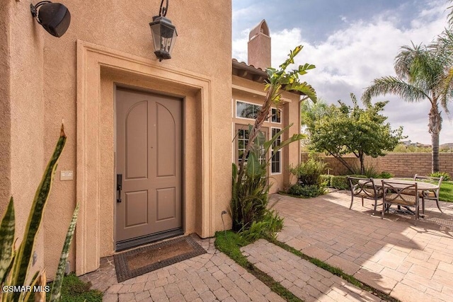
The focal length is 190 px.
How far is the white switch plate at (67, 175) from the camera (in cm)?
270.3
